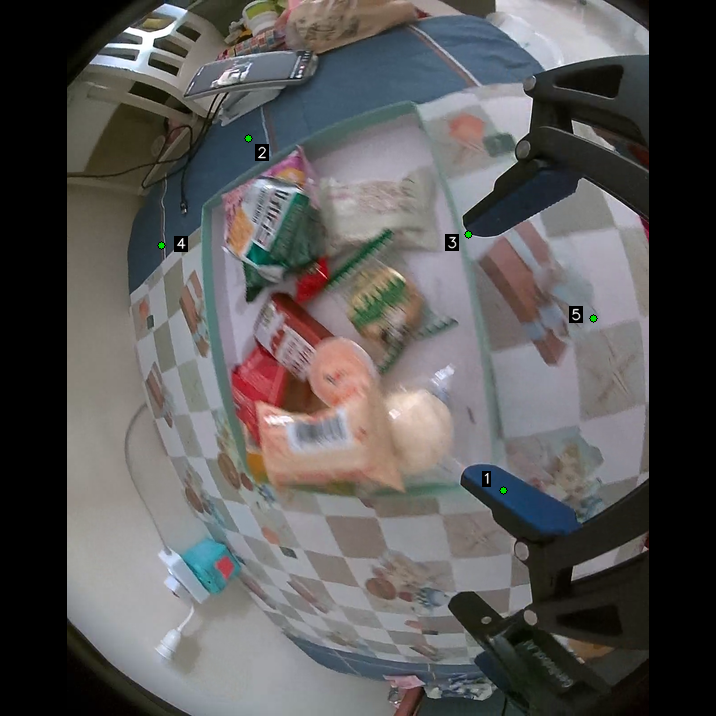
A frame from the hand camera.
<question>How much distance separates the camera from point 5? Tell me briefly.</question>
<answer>Around 14.8 cm.</answer>
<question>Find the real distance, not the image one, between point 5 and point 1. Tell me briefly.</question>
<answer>Looks like 14.3 cm.</answer>
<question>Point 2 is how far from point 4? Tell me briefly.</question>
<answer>About 20.6 cm.</answer>
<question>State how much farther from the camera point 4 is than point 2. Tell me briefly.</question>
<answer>Around 6.5 cm deeper.</answer>
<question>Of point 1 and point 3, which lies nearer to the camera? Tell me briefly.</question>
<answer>Going with point 1.</answer>
